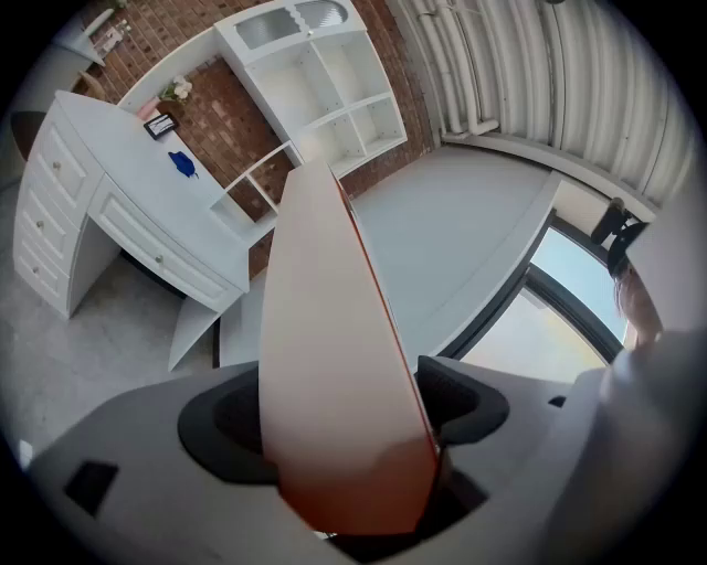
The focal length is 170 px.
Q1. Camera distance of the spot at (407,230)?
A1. Around 82.6 cm.

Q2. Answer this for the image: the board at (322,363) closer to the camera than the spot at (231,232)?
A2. yes

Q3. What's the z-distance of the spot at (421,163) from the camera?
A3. 120.3 cm or so.

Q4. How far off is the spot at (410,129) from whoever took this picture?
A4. The camera is 106.9 cm from the spot at (410,129).

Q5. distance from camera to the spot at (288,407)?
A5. It's 6.1 cm away.

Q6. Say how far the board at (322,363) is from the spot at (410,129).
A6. It's about 171.4 cm.

